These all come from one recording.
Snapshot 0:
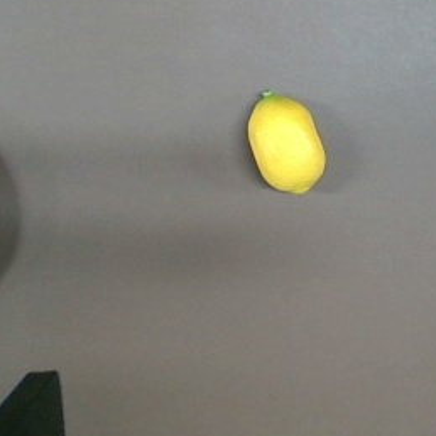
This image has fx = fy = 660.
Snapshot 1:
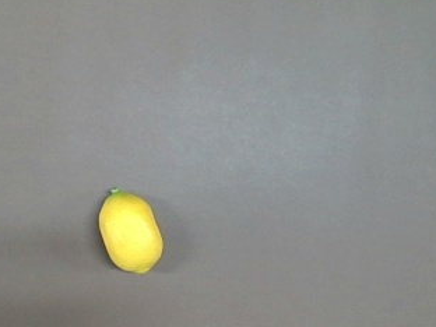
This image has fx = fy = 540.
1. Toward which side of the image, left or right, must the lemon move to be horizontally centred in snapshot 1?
Right
